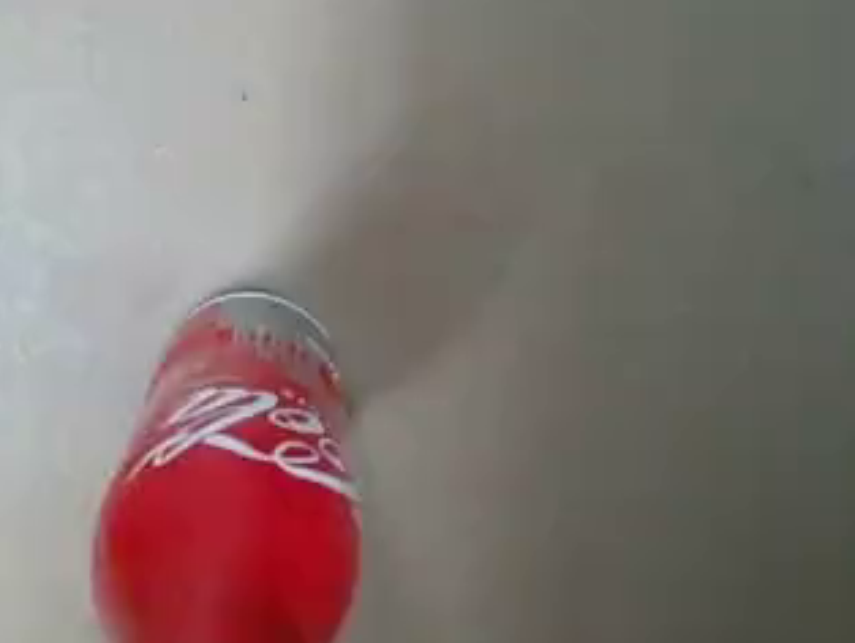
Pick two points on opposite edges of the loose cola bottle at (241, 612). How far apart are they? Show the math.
Physical span ≈ 4.2 cm
Edge pixels: (98, 610), (345, 615)
Span in pixels = √((345 − 98)² + (615 − 610)²) = 247 px
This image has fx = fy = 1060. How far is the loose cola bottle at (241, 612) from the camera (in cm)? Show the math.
Distance from the camera = focal length × physical span ÷ span in pixels = 1060 × 4.2 ÷ 247 = 18.0 cm
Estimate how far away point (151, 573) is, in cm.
17.3
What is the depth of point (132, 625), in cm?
16.6
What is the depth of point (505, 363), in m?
0.303
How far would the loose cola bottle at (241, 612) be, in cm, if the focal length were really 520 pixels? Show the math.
Distance from the camera = focal length × physical span ÷ span in pixels = 520 × 4.2 ÷ 247 = 8.8 cm
